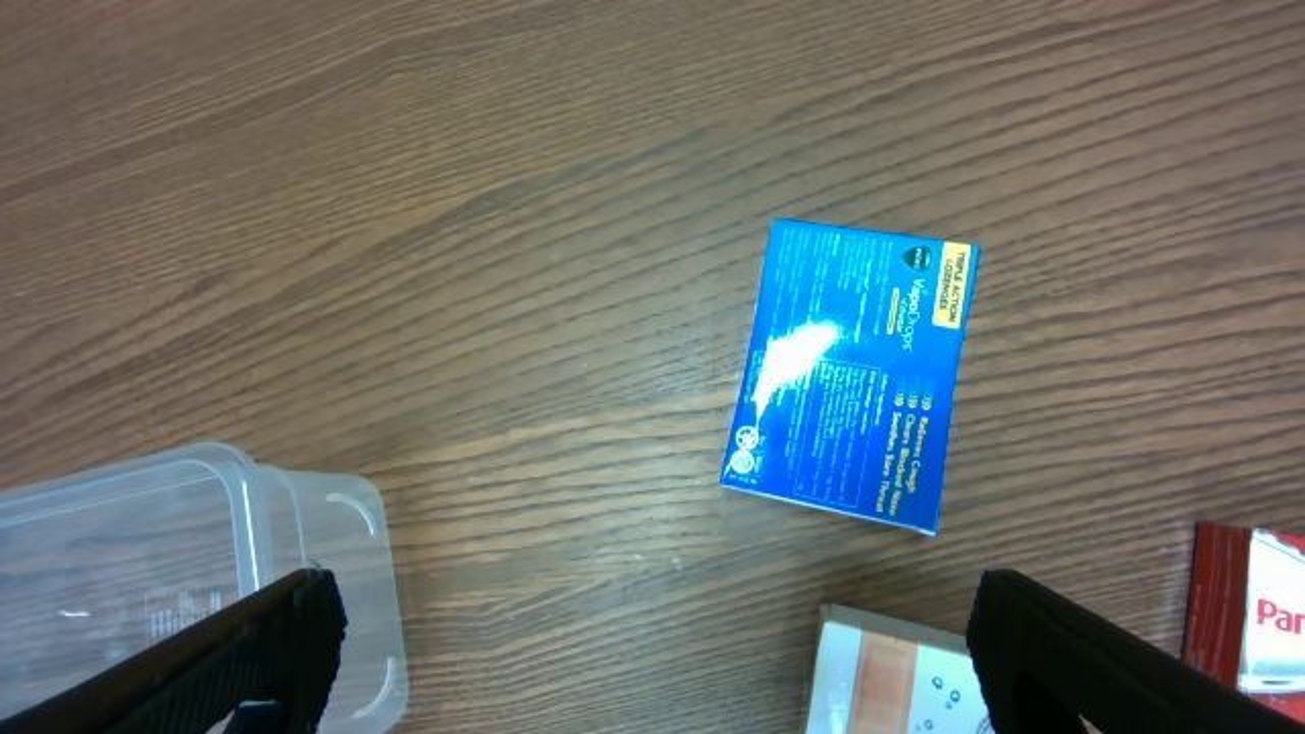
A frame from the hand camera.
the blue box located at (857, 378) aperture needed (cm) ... 8
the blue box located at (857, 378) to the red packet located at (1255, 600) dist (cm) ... 15
